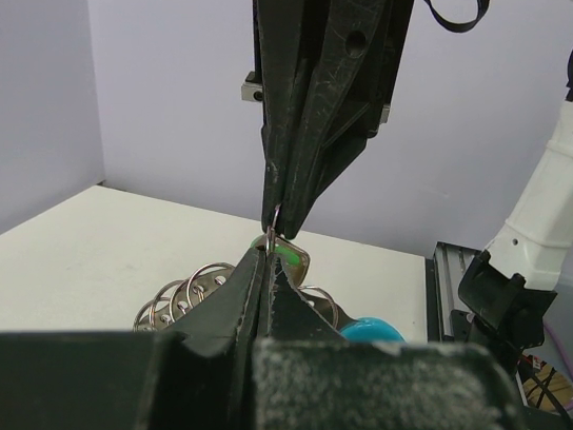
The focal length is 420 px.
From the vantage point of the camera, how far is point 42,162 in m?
0.761

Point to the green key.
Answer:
(292, 258)

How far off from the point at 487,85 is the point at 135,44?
2.119 ft

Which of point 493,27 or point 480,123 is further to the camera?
point 480,123

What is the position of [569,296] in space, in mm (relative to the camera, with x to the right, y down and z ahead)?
(474, 137, 694)

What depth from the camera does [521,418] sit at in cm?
3.1

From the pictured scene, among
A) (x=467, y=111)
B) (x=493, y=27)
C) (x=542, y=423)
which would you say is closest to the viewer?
(x=542, y=423)

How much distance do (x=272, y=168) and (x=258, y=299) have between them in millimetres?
82

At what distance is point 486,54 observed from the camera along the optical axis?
2.129ft

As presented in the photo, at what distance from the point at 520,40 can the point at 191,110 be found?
0.585 m

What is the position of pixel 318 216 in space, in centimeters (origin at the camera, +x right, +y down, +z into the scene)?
(6.5, 0.3, 84.9)

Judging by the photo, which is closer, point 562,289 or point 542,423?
point 542,423

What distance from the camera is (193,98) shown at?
0.813 meters

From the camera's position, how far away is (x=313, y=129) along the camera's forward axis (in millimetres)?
166

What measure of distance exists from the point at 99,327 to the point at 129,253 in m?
0.177

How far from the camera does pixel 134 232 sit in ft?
2.426

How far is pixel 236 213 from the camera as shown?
0.893 m

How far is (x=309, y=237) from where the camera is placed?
0.787m
